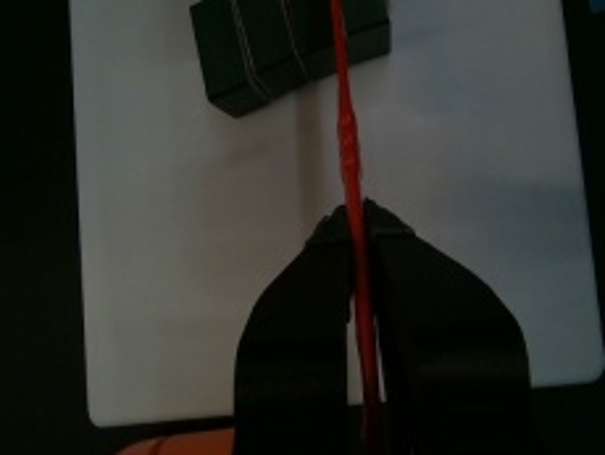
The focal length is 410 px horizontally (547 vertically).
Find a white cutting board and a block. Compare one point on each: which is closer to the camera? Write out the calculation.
White cutting board: at (188, 211), depth ≈ 22.6 cm
Block: at (230, 85), depth ≈ 18.6 cm
Comparison: 18.6 < 22.6
Closer: block
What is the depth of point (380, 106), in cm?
21.4
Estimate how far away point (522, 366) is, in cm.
7.1
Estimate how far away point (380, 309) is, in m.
0.108
